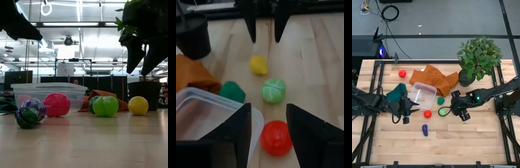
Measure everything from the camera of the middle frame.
| the yellow-green cabbage @ x=273, y=90 lateral displacement from the fingertips (cm) | right: 2.3 |
| sideways move to the red ball @ x=276, y=137 (cm) | right: 2.0 |
| TCP approach distance the yellow-green cabbage @ x=273, y=90 (cm) | 17.4 |
| Image vertical correction to aim the fingers at the red ball @ x=276, y=137 | down |
